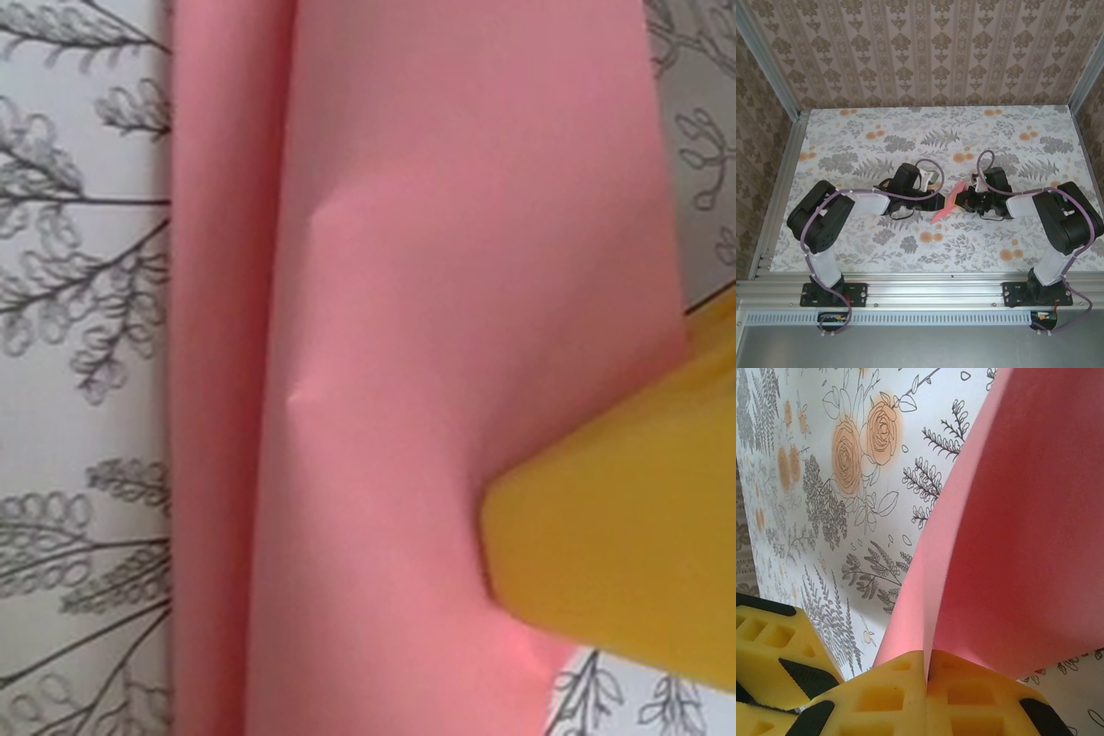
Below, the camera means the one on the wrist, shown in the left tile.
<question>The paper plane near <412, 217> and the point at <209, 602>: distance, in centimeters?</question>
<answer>My estimate is 4.6 centimeters.</answer>
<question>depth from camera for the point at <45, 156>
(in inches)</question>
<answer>Its depth is about 4.8 inches.</answer>
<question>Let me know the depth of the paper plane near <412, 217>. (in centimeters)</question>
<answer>12.1 centimeters or so.</answer>
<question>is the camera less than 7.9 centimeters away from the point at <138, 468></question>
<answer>nope</answer>
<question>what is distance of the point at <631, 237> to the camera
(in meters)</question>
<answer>About 0.123 meters from the camera.</answer>
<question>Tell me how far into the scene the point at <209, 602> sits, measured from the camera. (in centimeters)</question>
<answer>The point at <209, 602> sits about 12.2 centimeters away.</answer>
